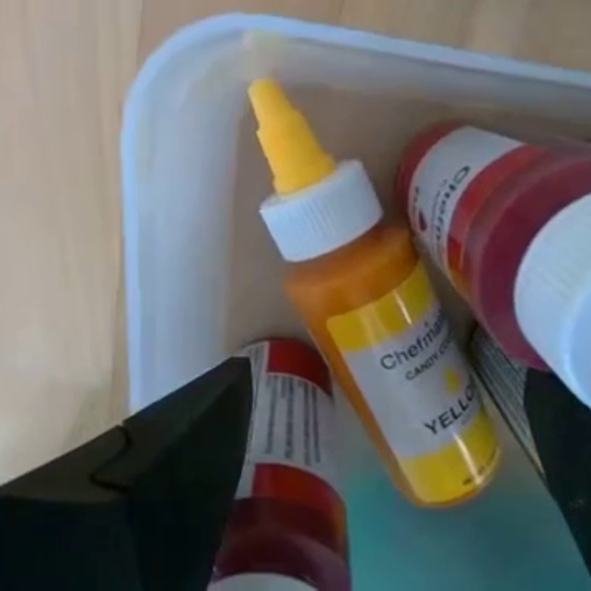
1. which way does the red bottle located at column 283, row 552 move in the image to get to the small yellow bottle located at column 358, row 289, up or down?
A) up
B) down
A
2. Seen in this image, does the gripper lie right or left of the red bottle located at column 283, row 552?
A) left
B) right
B
